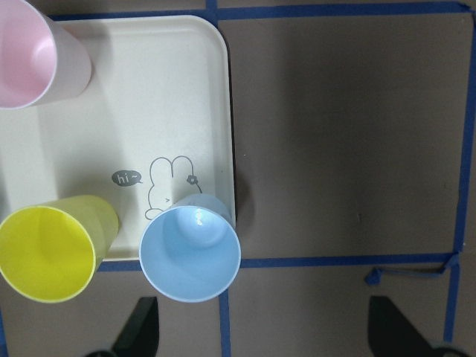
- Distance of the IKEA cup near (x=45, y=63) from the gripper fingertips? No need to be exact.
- About 29 centimetres.
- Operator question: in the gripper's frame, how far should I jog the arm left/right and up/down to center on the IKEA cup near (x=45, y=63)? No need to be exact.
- Left: 19 centimetres and up: 14 centimetres.
